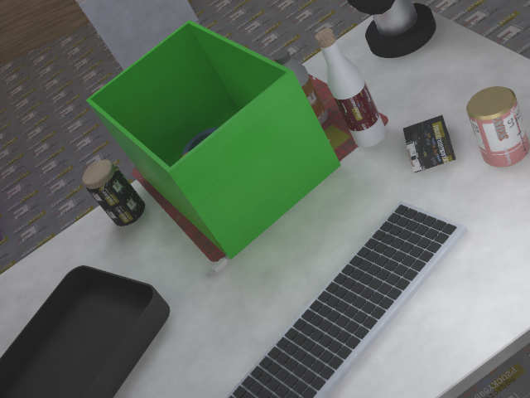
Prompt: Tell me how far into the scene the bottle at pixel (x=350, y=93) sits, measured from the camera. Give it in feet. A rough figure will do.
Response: 4ft

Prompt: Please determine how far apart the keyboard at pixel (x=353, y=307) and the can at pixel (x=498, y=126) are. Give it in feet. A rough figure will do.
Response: 1ft

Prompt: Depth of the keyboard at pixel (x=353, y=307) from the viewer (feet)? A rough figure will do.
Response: 4ft

